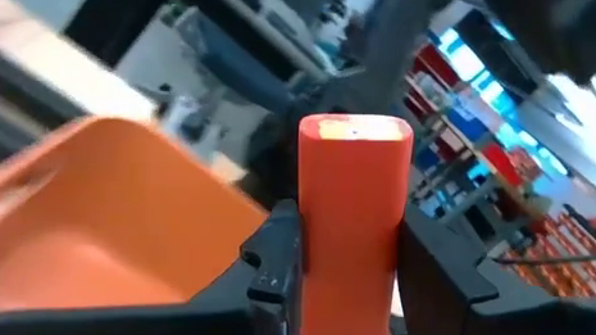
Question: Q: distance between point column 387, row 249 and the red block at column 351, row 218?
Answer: 1.1 cm

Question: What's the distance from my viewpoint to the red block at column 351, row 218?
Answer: 9.3 cm

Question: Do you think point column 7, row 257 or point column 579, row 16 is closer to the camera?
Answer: point column 579, row 16

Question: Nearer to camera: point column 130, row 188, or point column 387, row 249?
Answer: point column 387, row 249

